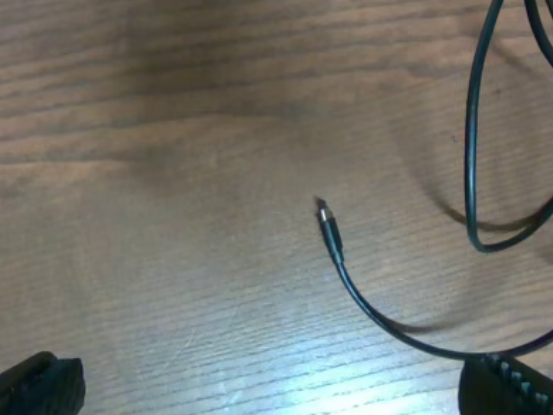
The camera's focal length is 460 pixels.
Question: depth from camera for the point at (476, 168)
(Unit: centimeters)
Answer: 26.8 centimeters

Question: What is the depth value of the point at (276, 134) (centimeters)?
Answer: 26.3 centimeters

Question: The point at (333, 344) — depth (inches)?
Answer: 10.2 inches

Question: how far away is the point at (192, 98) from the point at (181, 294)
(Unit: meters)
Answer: 0.110 meters

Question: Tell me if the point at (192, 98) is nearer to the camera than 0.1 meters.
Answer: nope

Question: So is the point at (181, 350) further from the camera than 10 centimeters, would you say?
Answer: yep

